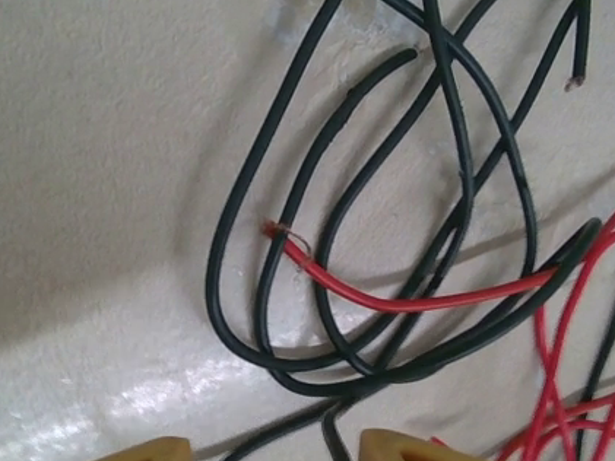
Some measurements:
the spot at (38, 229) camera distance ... 4.3 inches
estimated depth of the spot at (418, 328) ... 6.5 inches
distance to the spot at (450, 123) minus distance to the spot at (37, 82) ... 2.0 inches
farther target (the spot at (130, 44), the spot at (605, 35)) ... the spot at (605, 35)
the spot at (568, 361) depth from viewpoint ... 8.0 inches
